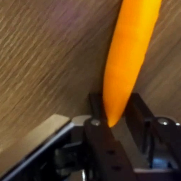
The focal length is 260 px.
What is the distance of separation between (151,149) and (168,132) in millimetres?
15

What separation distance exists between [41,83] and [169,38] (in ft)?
0.298

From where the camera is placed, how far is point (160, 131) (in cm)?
12.0

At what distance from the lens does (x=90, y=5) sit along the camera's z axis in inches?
6.33

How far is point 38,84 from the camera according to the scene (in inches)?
6.83

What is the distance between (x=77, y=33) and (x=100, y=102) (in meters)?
0.046

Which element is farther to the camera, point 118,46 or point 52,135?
point 118,46

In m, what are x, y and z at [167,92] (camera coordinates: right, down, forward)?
(0.055, 0.001, 0.193)

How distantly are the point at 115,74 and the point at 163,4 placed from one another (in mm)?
55

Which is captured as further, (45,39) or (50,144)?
(45,39)

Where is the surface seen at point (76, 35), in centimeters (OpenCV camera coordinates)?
(-0.9, -3.5, 16.6)

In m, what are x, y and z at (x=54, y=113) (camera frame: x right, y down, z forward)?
(-0.025, 0.016, 0.183)

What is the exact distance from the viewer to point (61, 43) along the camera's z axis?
6.55 inches

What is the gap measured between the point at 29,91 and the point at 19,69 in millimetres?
16

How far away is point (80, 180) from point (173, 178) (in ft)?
0.148

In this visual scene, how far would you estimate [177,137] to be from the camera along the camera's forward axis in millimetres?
114

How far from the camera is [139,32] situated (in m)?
0.151

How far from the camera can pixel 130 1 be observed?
15.0 centimetres

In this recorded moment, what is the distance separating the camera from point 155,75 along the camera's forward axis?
0.187 metres

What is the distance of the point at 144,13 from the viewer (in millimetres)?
148

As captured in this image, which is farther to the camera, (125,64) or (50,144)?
(125,64)
